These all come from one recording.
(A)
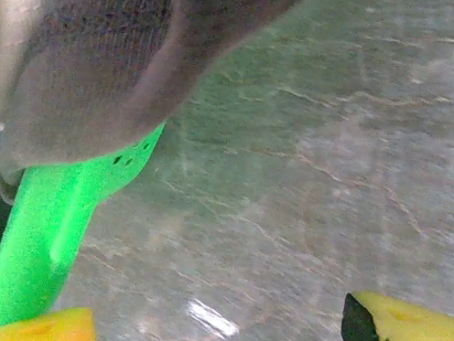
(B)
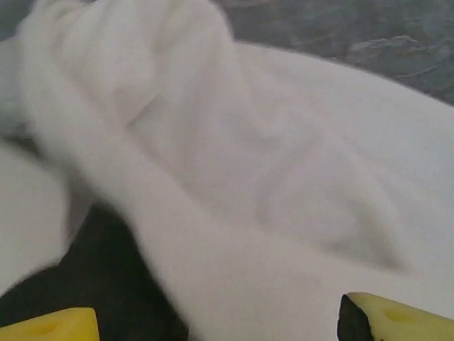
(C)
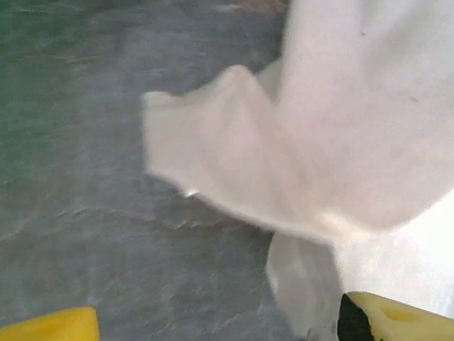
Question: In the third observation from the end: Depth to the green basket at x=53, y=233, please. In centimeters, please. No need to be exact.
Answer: Depth: 8 centimeters.

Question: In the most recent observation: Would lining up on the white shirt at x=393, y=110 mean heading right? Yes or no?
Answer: yes

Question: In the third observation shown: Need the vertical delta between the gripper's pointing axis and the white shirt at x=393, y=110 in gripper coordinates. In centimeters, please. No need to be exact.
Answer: A correction of 2 centimeters up.

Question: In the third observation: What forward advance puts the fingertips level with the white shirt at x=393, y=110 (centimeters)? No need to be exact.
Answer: 7 centimeters.

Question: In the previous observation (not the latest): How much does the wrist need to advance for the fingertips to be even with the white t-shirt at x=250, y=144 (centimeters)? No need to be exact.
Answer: 9 centimeters ahead.

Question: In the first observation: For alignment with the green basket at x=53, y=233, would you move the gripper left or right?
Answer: For the green basket at x=53, y=233, it's left.

